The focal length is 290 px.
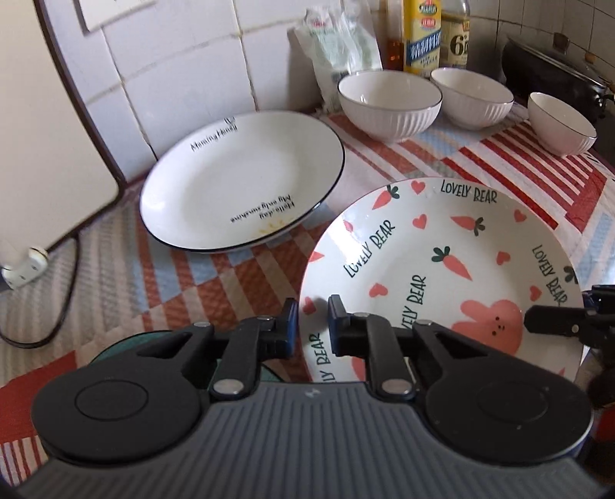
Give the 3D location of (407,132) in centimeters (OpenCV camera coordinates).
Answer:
(9.9, -10.7, 26.9)

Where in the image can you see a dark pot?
(557,65)

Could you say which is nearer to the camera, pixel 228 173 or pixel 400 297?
pixel 400 297

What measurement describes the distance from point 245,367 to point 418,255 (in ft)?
0.50

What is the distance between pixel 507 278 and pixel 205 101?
0.36 metres

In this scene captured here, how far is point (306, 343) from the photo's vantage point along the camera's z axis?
143mm

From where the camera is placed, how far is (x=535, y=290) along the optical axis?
153mm

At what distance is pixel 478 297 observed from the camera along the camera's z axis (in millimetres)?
170

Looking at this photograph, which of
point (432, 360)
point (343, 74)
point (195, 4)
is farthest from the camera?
point (343, 74)

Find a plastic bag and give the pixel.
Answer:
(338, 46)

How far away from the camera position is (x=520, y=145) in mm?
292

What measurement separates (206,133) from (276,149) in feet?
0.30

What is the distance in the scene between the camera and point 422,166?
0.902ft

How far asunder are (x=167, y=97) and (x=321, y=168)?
0.21 metres

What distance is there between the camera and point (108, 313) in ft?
0.67

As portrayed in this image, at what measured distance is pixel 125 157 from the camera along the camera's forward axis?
299 millimetres

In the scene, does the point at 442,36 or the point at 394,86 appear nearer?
the point at 394,86

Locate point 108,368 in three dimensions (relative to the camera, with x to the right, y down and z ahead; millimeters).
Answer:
(-55, 36, 58)

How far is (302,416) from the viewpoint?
0.168 ft
